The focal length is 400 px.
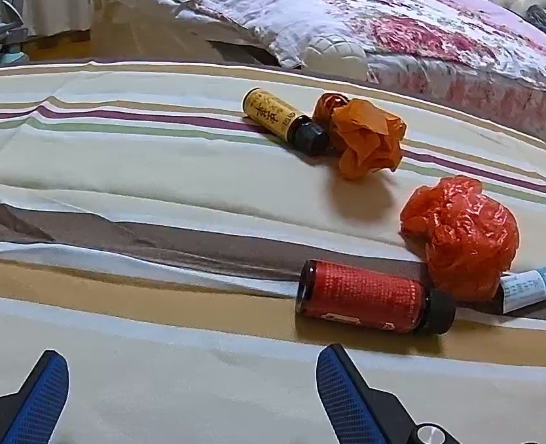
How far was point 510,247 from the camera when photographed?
172 millimetres

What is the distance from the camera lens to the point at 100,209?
19.6 centimetres

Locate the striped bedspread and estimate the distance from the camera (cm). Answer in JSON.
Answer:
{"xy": [29, 272], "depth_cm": 15.7}

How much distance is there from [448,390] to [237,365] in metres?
0.092

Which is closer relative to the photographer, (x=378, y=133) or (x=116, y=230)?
(x=116, y=230)

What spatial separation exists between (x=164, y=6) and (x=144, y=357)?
0.959m

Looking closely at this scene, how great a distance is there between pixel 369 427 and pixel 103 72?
374 millimetres

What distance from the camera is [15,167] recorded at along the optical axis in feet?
0.698

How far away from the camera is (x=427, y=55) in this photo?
666 millimetres

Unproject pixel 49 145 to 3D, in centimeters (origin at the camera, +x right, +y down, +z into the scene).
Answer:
(-14.7, -5.5, 23.6)

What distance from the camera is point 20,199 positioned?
19.2 cm

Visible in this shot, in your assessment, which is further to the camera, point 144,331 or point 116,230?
point 116,230

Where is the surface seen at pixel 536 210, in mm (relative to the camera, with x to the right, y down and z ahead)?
(220, -14, 279)

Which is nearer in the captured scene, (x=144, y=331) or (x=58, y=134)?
(x=144, y=331)

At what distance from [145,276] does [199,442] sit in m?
0.078

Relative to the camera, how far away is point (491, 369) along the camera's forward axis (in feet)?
0.531

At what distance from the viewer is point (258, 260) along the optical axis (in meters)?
0.188

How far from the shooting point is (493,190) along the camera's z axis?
287 millimetres
